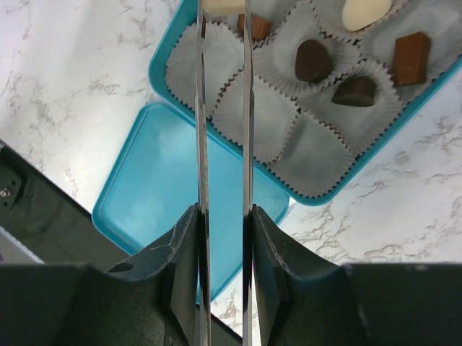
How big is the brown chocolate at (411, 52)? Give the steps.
Physical size ~ 3.7 cm
Edge pixels: (407, 84), (414, 33)
Size in the image = sqrt((414 - 407)**2 + (84 - 33)**2) = 51 px
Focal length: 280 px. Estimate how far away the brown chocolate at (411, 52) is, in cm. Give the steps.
Distance = focal length * physical size / size in the image = 280 * 3.7 / 51 = 20.3 cm
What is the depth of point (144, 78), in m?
0.293
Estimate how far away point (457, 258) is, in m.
0.262
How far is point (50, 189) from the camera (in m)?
0.369
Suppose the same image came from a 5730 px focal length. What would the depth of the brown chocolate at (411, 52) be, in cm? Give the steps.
Distance = focal length * physical size / size in the image = 5730 * 3.7 / 51 = 415.7 cm
